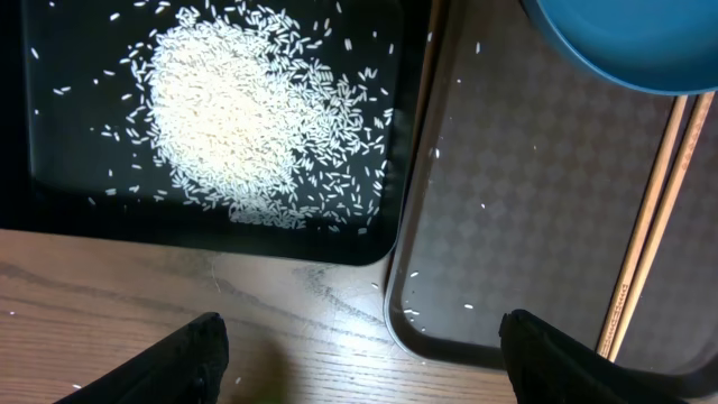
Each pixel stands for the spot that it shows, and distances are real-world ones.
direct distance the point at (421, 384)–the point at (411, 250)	12 centimetres.
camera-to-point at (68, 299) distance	28 centimetres.
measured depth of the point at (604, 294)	29 centimetres.
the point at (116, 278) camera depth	27 centimetres.
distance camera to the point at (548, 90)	25 centimetres.
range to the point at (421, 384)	30 centimetres.
